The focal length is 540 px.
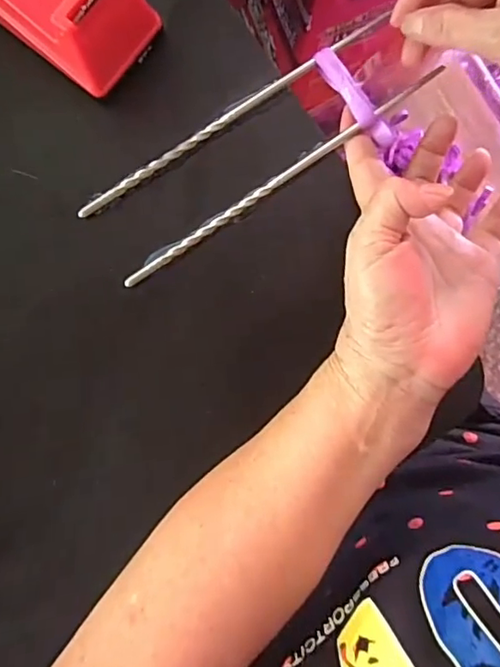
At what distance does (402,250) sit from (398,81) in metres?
0.616

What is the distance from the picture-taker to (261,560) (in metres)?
0.262

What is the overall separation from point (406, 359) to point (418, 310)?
0.079 ft

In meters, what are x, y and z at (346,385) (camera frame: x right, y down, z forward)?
(0.046, 0.023, 0.269)

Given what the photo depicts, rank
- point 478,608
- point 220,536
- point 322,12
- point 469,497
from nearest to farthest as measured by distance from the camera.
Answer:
point 478,608 → point 220,536 → point 469,497 → point 322,12

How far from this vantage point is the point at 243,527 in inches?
10.47

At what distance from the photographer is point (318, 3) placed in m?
0.447

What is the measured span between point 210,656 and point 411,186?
23.2cm

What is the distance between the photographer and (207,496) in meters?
0.281

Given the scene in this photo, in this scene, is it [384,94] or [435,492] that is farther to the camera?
[384,94]

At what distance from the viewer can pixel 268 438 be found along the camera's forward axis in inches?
10.99

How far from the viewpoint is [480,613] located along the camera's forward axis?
241 millimetres

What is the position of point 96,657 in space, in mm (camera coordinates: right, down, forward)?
(-70, 144, 263)

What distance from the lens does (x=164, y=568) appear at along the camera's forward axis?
0.890 feet

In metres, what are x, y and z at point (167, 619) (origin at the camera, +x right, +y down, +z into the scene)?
(-0.037, 0.124, 0.257)

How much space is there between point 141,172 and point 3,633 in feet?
0.923

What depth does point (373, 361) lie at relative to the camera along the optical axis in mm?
263

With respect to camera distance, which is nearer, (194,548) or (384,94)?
(194,548)

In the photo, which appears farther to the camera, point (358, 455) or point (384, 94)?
point (384, 94)

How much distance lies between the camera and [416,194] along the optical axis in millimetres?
247

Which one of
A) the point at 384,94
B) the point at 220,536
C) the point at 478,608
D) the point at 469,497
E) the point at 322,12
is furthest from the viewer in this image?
the point at 384,94

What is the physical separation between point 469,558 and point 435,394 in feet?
0.240

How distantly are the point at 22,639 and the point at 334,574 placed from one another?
18.7cm
